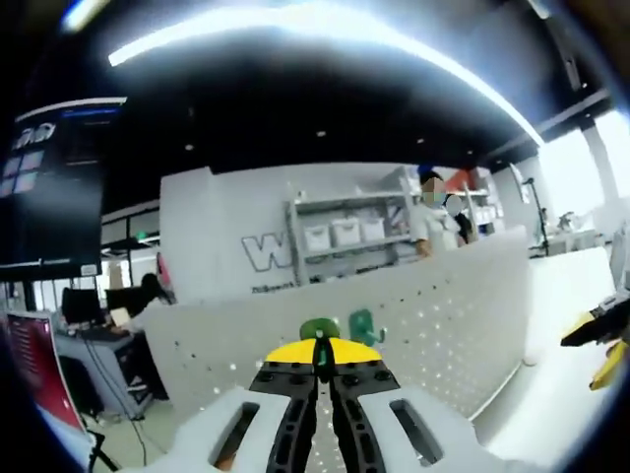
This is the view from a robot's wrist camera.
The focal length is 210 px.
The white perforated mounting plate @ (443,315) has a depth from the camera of 21.8 centimeters.
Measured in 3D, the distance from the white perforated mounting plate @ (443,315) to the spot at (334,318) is 14.8 centimeters.
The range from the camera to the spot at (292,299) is 17.9 centimeters.
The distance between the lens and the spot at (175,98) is 129.4 centimeters.
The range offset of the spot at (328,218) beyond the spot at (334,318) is 256.7 centimeters.
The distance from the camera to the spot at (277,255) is 262.6 centimeters.
